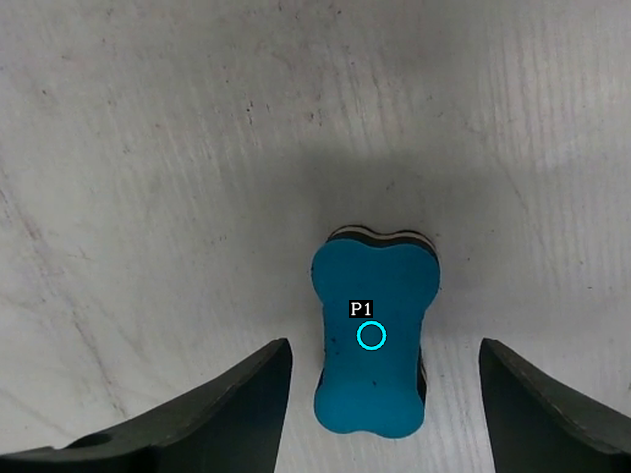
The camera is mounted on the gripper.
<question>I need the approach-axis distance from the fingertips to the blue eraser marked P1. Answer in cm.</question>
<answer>0.7 cm</answer>
